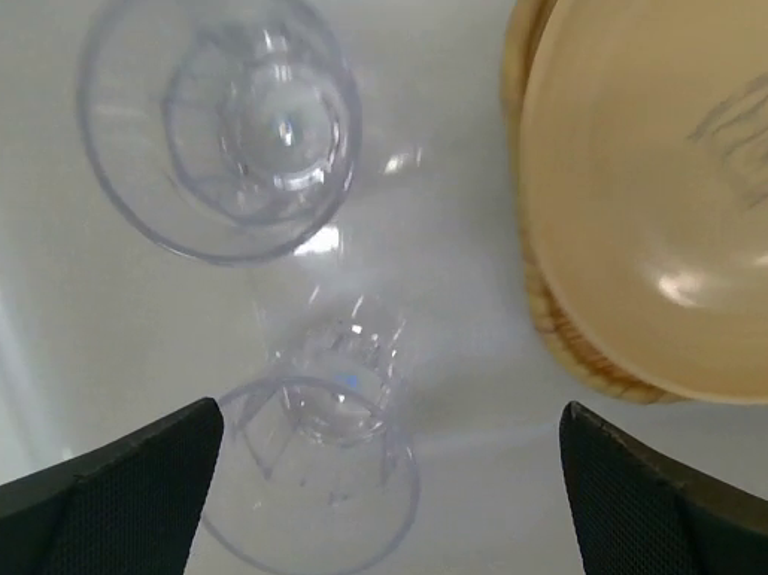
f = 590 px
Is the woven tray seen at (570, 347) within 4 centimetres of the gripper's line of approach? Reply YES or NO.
NO.

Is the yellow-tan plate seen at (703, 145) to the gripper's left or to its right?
Right.

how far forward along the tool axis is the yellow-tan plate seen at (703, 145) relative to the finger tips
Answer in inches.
~4.7 inches.

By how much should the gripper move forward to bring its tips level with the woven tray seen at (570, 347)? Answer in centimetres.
~7.9 centimetres.

